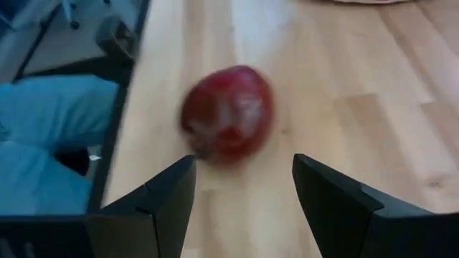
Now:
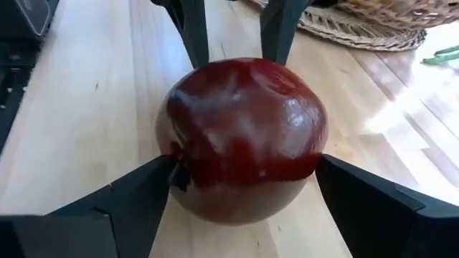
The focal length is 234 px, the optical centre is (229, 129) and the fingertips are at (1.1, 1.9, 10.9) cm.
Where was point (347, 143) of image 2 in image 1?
[332, 105]
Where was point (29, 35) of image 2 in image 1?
[126, 59]
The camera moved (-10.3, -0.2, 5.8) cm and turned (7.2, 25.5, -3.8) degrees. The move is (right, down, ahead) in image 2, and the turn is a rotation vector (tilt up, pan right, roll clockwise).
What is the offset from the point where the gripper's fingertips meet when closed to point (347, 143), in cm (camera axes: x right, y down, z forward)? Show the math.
Match in image 1: (332, 105)
Lens distortion: small
With the camera's turn undone = (332, 105) rotated by (-7.2, -25.5, 3.8) degrees = (222, 139)
Disparity in x = 222 − 347 = -125 px
Pixels from centre = 222 − 229 = -7 px
Depth = (focal length × move right − pixels from centre × move ahead) / disparity = (234 × (-10.3) − (-7) × 5.8) / (-125) = (-2410.2 − (-40.6)) / (-125) = -2369.6 / (-125) = 19.0 cm
Right of the camera = (x − centre x) × depth / focal length = (347 − 229) × 19.0 / 234 = 9.6 cm
Down from the camera = (y − centre y) × depth / focal length = (143 − 129) × 19.0 / 234 = 1.1 cm
From the fingertips = (right, down, depth) − fingertips = (9.6, 1.1, 19.0) − (1.1, 1.9, 10.9) = (8.5, -0.8, 8.1) cm
Is that point where the fingertips would close? no
